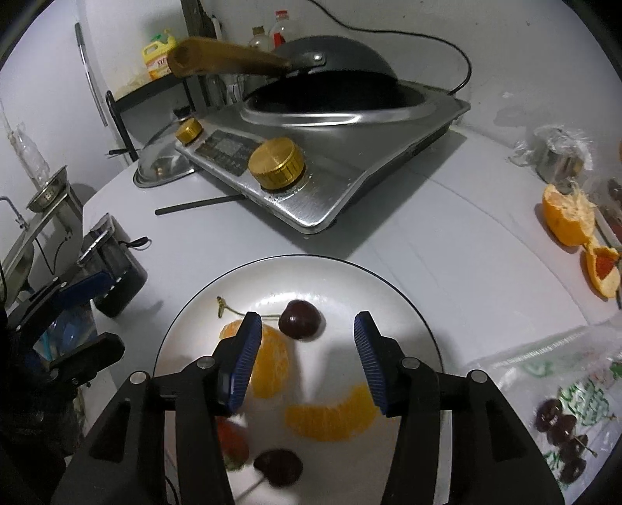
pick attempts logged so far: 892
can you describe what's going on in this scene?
a gripper is held over a white plate with some fruit on it, on a white kitchen counter. behind the plate is a silver cooker with a dark pan on top, and there's peeled orange and a plastic bag with more fruit off to the right.
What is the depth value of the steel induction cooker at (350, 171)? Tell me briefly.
About 6.3 in.
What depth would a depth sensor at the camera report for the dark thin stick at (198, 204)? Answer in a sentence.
I'd estimate 11.6 in.
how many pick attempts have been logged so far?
892 pick attempts
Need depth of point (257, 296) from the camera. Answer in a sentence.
I'd estimate 6.9 in.
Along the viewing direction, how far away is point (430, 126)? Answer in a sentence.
Its depth is about 8.1 in.
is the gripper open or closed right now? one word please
open
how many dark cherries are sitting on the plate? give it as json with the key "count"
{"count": 2}
